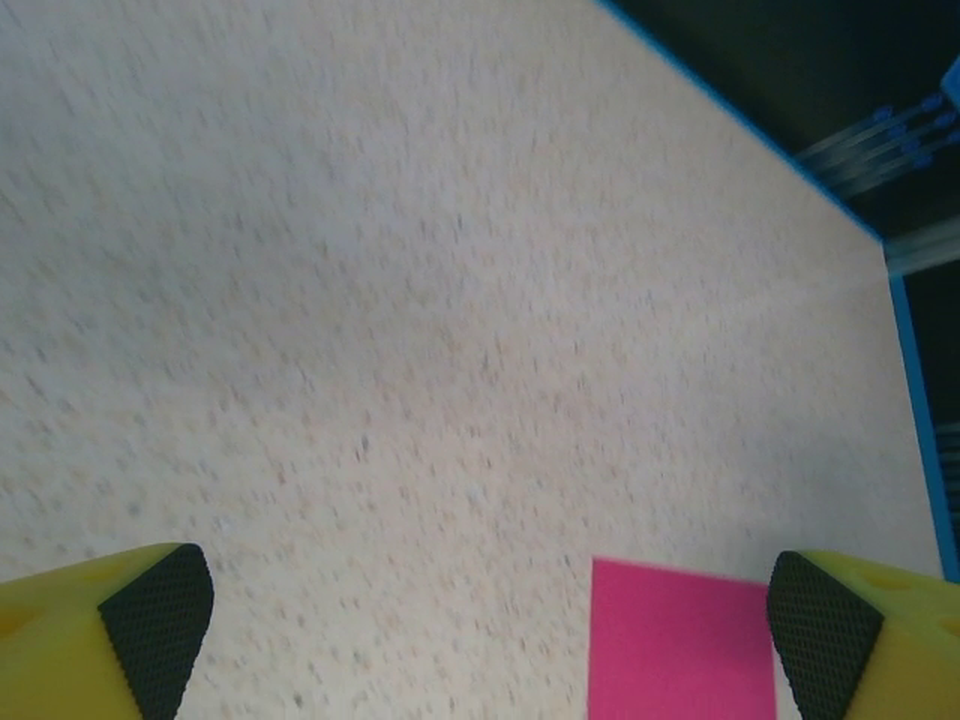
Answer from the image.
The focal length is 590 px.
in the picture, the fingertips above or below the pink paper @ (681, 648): above
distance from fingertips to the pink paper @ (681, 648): 0.332m
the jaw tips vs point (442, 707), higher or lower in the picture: higher
